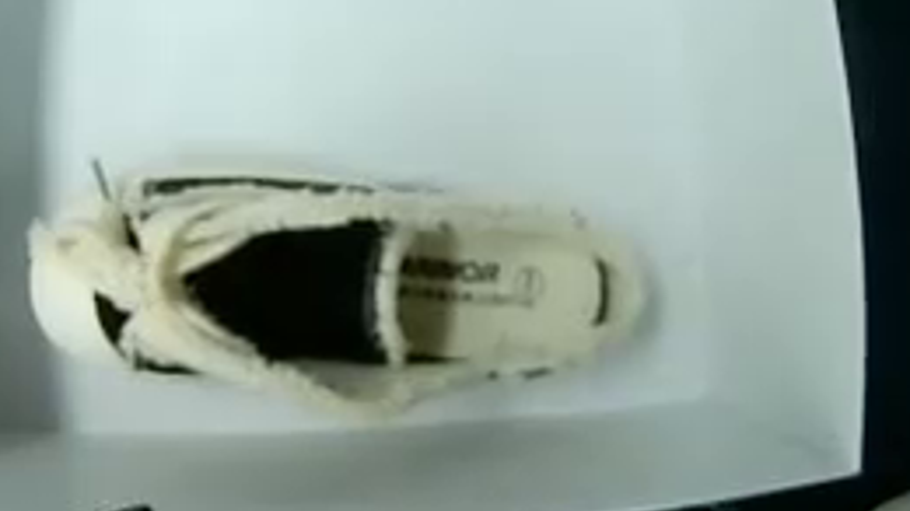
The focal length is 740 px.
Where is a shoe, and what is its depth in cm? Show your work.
Position in the image: (327, 295)
Edges: (323, 408), (343, 188)
Apparent size = √((343 − 323)² + (408 − 188)²) = 221 px
Real size ≈ 8.2 cm
Depth = focal length × real size / apparent size = 740 × 8.2 / 221 = 27.5 cm
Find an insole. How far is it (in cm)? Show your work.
Position in the image: (484, 295)
Edges: (502, 232), (502, 355)
Apparent size = 355 − 232 = 123 px
Real size ≈ 5.2 cm
Depth = focal length × real size / apparent size = 740 × 5.2 / 123 = 31.3 cm
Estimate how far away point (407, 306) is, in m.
0.313
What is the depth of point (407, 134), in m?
0.340
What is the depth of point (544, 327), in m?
0.312
